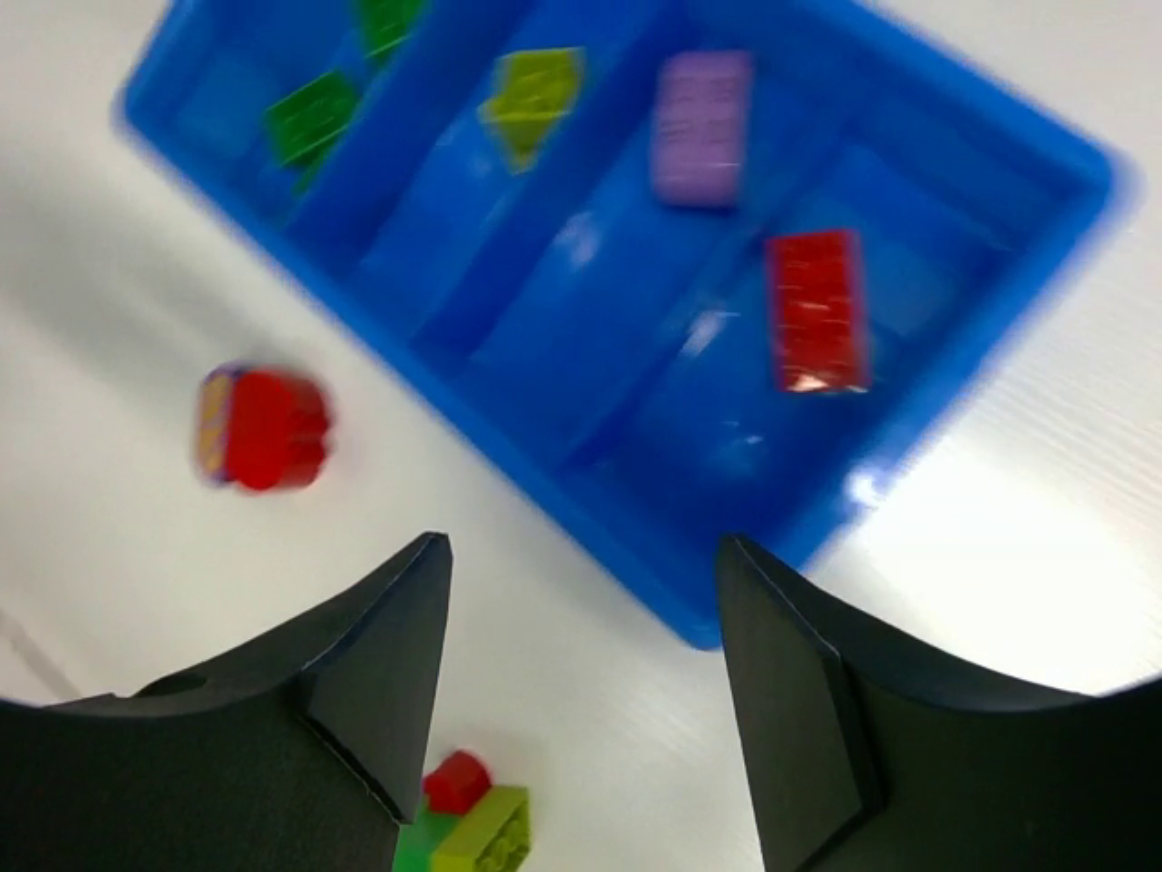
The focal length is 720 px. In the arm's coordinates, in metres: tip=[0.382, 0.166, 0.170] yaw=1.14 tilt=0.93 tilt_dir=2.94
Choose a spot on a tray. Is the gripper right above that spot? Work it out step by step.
Tray: at (636, 554)
Spot straight below the gripper: (700, 507)
Error right in the picture ≈ -0.012 m
Error up in the picture ≈ -0.013 m
Picture right, in the arm's axes = (cos(yaw), sin(yaw)) = (cos(1.14), sin(1.14)) = (0.418, 0.909)
Picture up, in the arm's axes = (-sin(yaw), cos(yaw)) = (-0.909, 0.418)
Move = error right × picture right + error up × picture up = -0.012 × (0.418, 0.909) + (-0.013) × (-0.909, 0.418) = (0.007, -0.016) m
New position = tip + move = (0.382, 0.166) + (0.007, -0.016) = (0.389, 0.150) m
Length of the move = √(0.007² + (-0.016)²) = 0.017 m
Lined up (within 0.02 m)? 0.017 < 0.02, so yes
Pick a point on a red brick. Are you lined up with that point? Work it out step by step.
Red brick: at (812, 306)
Spot straight below the gripper: (700, 507)
Error right in the picture ≈ 0.049 m
Error up in the picture ≈ 0.082 m
Picture right, in the arm's axes = (cos(yaw), sin(yaw)) = (cos(1.14), sin(1.14)) = (0.418, 0.909)
Picture up, in the arm's axes = (-sin(yaw), cos(yaw)) = (-0.909, 0.418)
Move = error right × picture right + error up × picture up = 0.049 × (0.418, 0.909) + 0.082 × (-0.909, 0.418) = (-0.054, 0.079) m
New position = tip + move = (0.382, 0.166) + (-0.054, 0.079) = (0.328, 0.245) m
Length of the move = √((-0.054)² + 0.079²) = 0.096 m
Lined up (within 0.02 m)? 0.096 ≥ 0.02, so no
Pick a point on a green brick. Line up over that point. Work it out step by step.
Green brick: at (311, 113)
Spot straight below the gripper: (700, 507)
Error right in the picture ≈ -0.185 m
Error up in the picture ≈ 0.194 m
Picture right, in the arm's axes = (cos(yaw), sin(yaw)) = (cos(1.14), sin(1.14)) = (0.418, 0.909)
Picture up, in the arm's axes = (-sin(yaw), cos(yaw)) = (-0.909, 0.418)
Move = error right × picture right + error up × picture up = -0.185 × (0.418, 0.909) + 0.194 × (-0.909, 0.418) = (-0.254, -0.087) m
New position = tip + move = (0.382, 0.166) + (-0.254, -0.087) = (0.128, 0.079) m
Length of the move = √((-0.254)² + (-0.087)²) = 0.268 m
Lined up before moving (within 0.02 m)? 0.268 ≥ 0.02, so no
